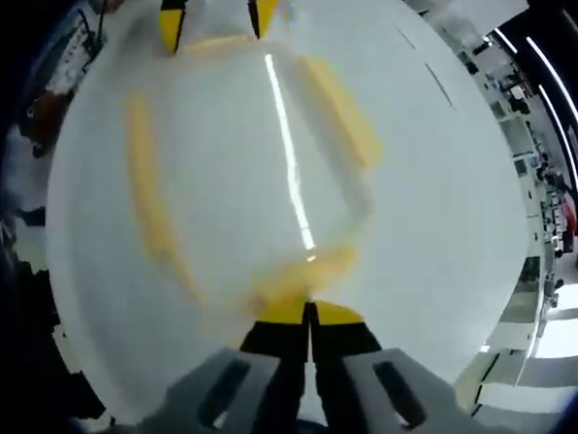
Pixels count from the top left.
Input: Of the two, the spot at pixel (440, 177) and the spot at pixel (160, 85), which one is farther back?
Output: The spot at pixel (440, 177).
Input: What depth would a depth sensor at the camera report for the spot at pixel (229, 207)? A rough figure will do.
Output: 0.12 meters.
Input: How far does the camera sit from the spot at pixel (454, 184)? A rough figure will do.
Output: 0.19 meters.
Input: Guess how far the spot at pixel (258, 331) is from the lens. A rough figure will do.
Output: 0.08 meters.
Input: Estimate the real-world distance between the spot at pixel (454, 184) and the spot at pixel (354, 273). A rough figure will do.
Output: 0.18 meters.
